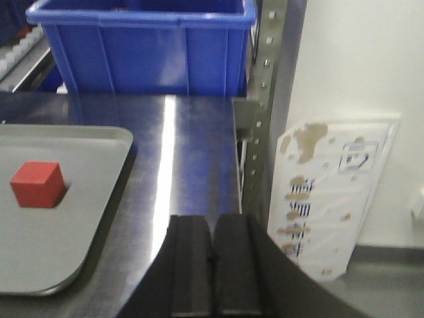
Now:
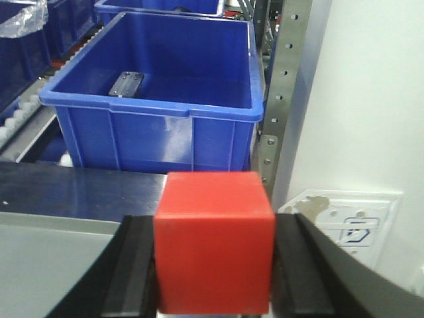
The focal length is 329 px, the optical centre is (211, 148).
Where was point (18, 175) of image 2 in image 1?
[13, 101]
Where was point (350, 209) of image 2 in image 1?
[348, 135]
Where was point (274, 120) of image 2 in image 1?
[269, 41]
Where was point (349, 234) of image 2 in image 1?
[348, 160]
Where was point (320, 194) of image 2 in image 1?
[318, 121]
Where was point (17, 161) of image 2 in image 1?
[12, 91]
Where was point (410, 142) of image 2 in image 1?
[408, 60]
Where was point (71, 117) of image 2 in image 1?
[61, 37]
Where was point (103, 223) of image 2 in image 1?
[102, 132]
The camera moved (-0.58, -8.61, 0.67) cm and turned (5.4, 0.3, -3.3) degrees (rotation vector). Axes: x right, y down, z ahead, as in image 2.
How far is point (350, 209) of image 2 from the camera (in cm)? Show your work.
Match in image 1: (348, 135)
Lens distortion: small
With the camera's turn undone = (348, 135) rotated by (-5.4, -0.3, 3.3) degrees = (346, 174)
Parallax in y = 174 − 209 = -35 px
Pixels from centre = 174 − 148 = 26 px
Depth = (focal length × move down − pixels from centre × move ahead) / parallax = (329 × (-8.61) − 26 × 0.67) / (-35) = (-2832.69 − 17.42) / (-35) = -2850.11 / (-35) = 81.4 cm
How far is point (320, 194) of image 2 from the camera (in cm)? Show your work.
Match in image 1: (318, 121)
Lens distortion: small
With the camera's turn undone = (318, 121) rotated by (-5.4, -0.3, 3.3) degrees = (316, 158)
Parallax in y = 158 − 194 = -36 px
Pixels from centre = 158 − 148 = 10 px
Depth = (focal length × move down − pixels from centre × move ahead) / parallax = (329 × (-8.61) − 10 × 0.67) / (-36) = (-2832.69 − 6.7) / (-36) = -2839.39 / (-36) = 78.9 cm
